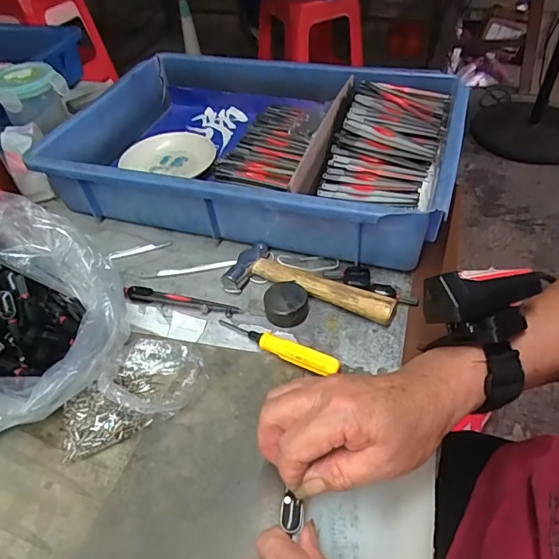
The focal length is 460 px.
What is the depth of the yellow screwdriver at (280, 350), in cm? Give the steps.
Opposite edges: (218, 321), (339, 371)
True size across the line of sight ~ 10.8 cm
Apparent size = sqrt((339 - 218)**2 + (371 - 321)**2) = 131 px
Distance from the camera = focal length * true size / apparent size = 460 * 10.8 / 131 = 37.9 cm
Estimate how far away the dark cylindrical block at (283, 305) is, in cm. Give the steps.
Opposite edges: (286, 282), (286, 328)
True size across the line of sight ~ 4.1 cm
Apparent size = 328 - 282 = 46 px
Distance from the camera = focal length * true size / apparent size = 460 * 4.1 / 46 = 41.0 cm
